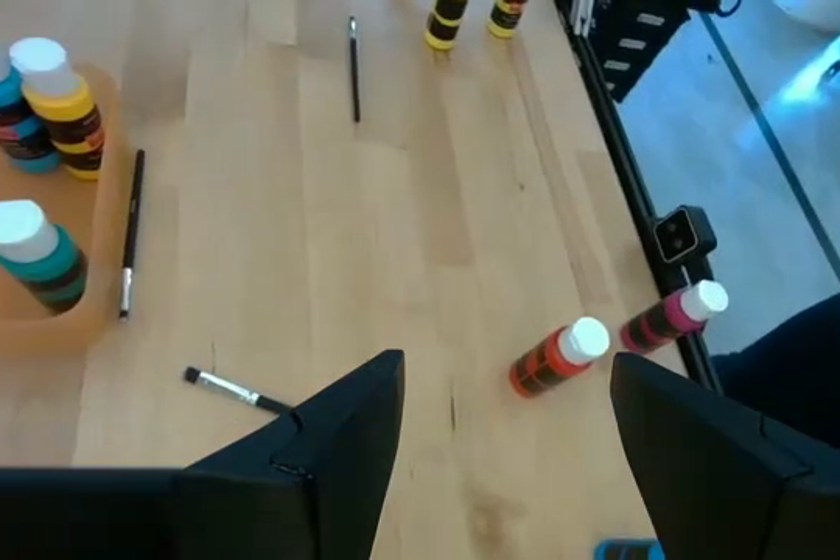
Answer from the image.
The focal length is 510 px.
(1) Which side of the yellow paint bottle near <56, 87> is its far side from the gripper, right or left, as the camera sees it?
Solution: left
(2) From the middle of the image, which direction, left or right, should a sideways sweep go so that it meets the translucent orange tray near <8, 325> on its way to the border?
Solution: left
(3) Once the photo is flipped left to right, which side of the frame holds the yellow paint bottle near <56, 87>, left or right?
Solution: right
